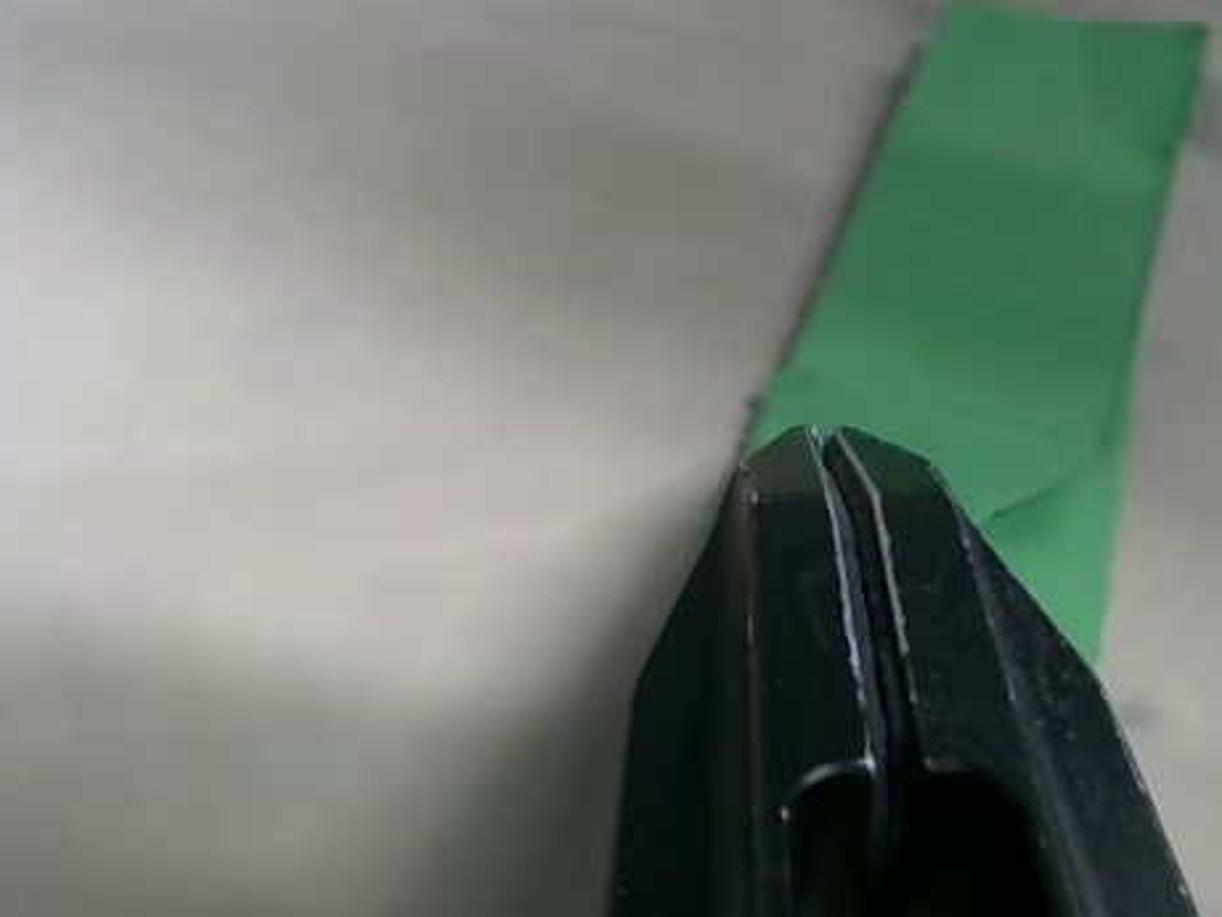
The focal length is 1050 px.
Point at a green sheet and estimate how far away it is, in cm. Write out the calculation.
Position in the image: (971, 324)
Endpoints: (823, 285), (1137, 340)
Span in the image = √((1137 − 823)² + (340 − 285)²) = 319 px
Actual span ≈ 3.6 cm
Depth = focal length × actual span ÷ span in the image = 1050 × 3.6 ÷ 319 = 11.8 cm
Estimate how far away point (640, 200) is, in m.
0.12
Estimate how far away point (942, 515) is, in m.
0.07
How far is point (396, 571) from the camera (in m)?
0.09
